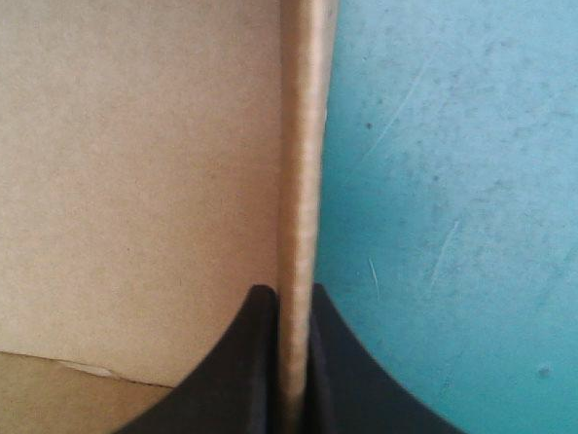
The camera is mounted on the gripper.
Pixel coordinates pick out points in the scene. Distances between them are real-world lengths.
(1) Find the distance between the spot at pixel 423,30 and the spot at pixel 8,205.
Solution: 16.6 cm
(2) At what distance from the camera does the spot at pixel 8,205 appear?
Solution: 18.3 cm
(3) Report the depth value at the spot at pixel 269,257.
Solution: 17.8 cm
